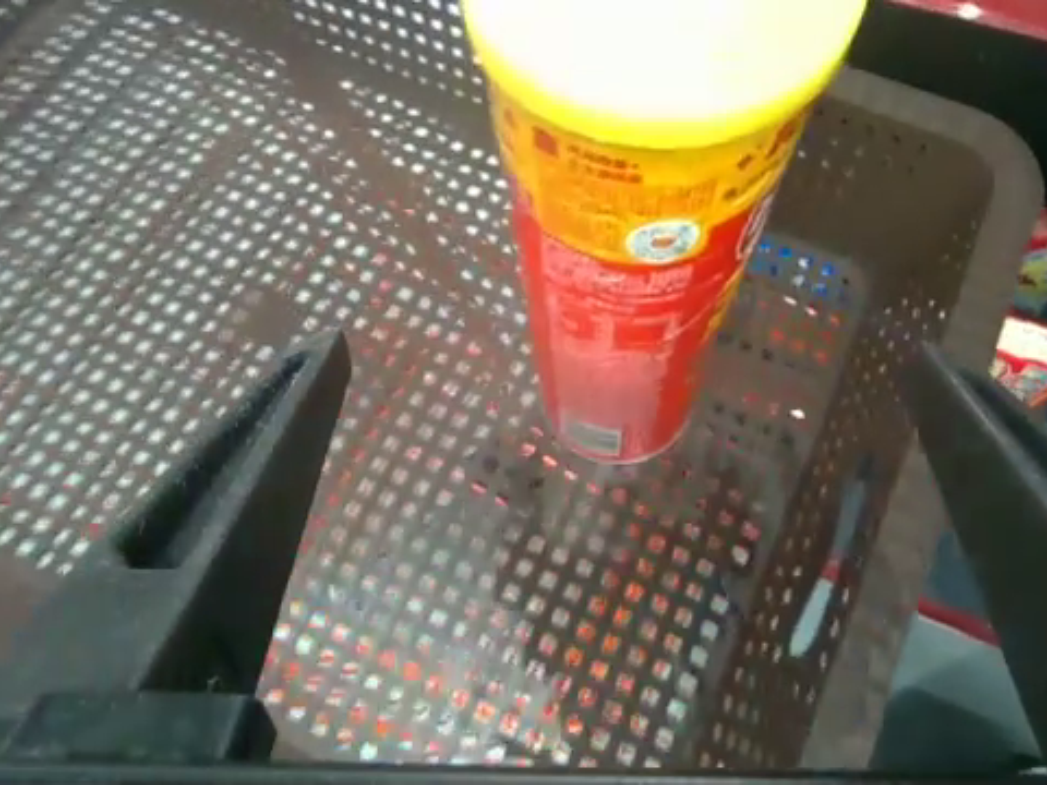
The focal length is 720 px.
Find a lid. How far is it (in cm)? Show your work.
Location: (644, 73)
Endpoints: (489, 74), (832, 74)
Size in pixels = 832 − 489 = 343 px
Real size ≈ 5.3 cm
Distance from the camera = focal length × real size ÷ size in pixels = 720 × 5.3 ÷ 343 = 11.1 cm
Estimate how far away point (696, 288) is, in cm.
15.9
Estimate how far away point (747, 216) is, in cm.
14.1
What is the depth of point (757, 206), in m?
0.144
